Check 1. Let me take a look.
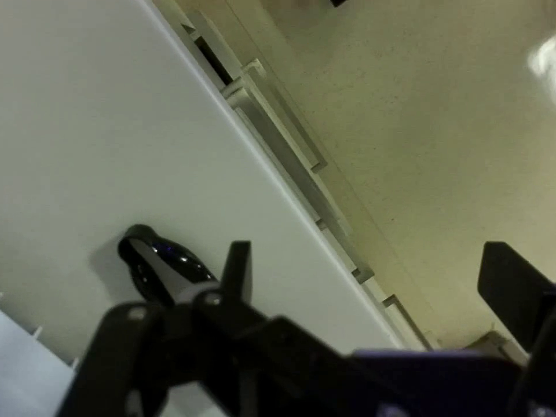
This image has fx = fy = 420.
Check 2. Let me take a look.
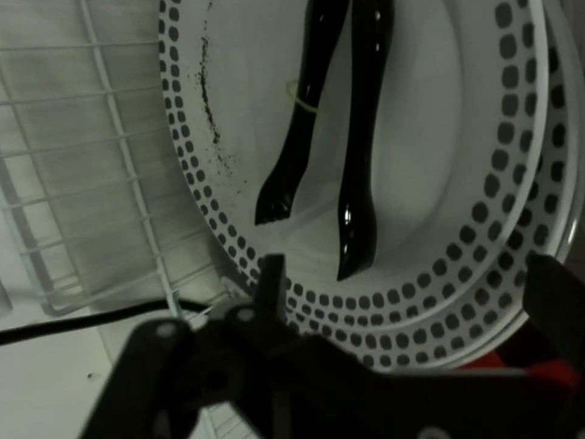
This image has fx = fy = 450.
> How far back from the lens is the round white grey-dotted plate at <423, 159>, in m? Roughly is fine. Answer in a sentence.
It's 0.21m away.
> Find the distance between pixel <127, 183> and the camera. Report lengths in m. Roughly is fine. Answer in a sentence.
The depth is 0.39m.
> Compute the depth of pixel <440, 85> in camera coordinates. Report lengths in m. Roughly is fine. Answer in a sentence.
It's roughly 0.19m from the lens.
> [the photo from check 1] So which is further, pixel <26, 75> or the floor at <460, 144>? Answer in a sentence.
The floor at <460, 144> is deeper.
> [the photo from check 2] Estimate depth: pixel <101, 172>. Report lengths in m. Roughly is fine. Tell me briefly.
Looks like 0.38m.
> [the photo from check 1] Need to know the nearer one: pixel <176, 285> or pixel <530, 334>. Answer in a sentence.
The nearer one is pixel <530, 334>.
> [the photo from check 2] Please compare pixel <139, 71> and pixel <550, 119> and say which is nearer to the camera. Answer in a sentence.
Pretty sure it's pixel <550, 119>.
